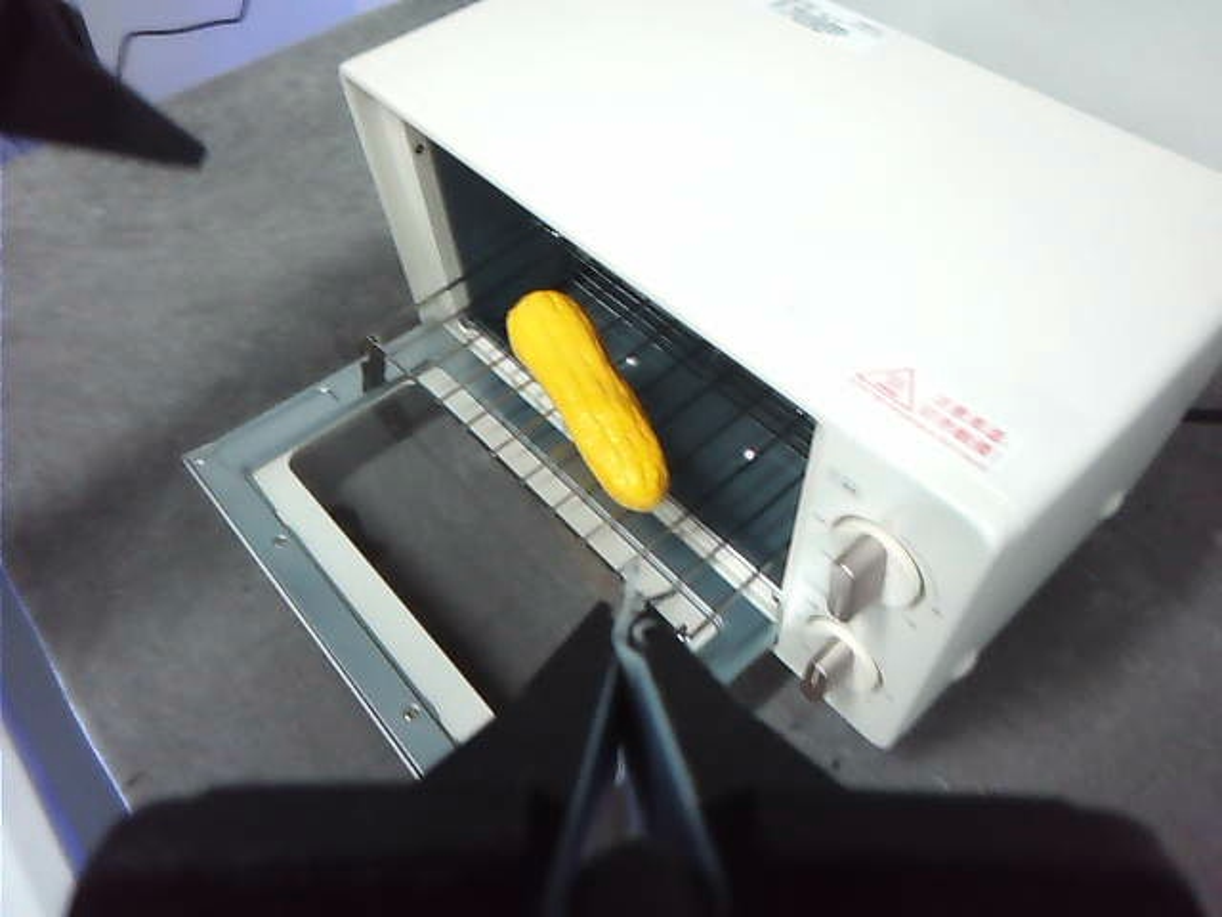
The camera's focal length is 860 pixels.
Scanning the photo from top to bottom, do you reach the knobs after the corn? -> Yes
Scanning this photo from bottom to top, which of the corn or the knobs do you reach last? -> The corn
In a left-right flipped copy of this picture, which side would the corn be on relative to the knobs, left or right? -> Right
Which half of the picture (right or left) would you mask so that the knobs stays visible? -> Left
